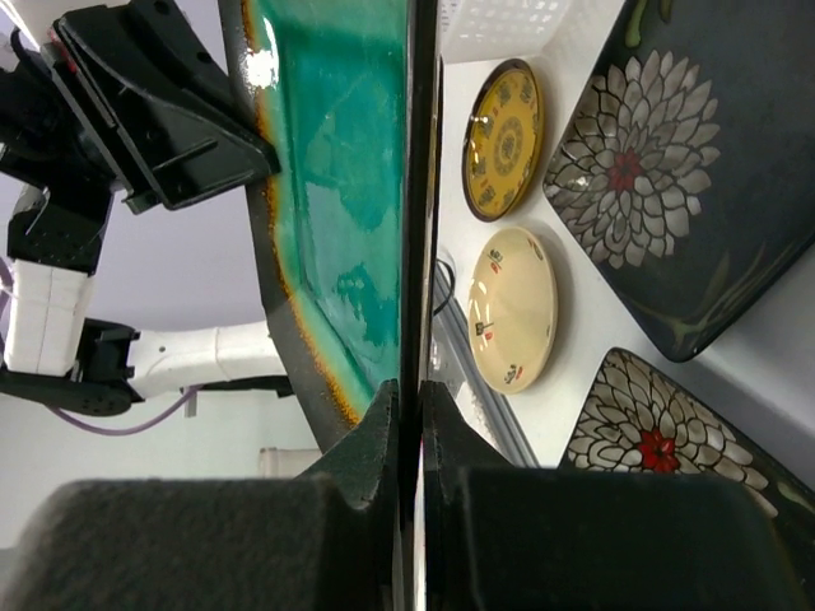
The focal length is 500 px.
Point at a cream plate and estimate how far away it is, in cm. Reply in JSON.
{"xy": [513, 292], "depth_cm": 46.1}
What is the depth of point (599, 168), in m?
0.344
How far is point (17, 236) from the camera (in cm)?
34.6
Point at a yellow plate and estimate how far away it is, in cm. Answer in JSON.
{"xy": [504, 130], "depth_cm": 48.6}
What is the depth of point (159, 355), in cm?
53.6
